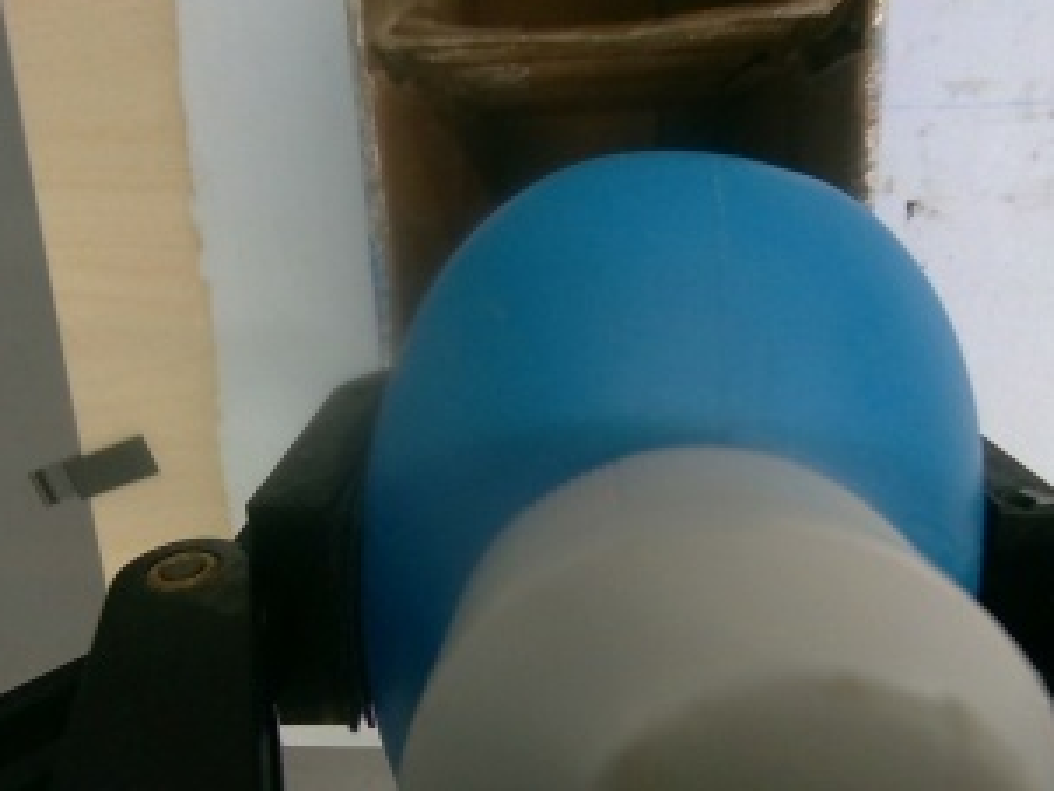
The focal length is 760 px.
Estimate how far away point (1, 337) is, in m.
1.025
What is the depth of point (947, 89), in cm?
30.3
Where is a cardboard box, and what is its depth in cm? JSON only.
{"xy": [597, 47], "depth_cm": 16.6}
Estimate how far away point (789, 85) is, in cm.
19.7
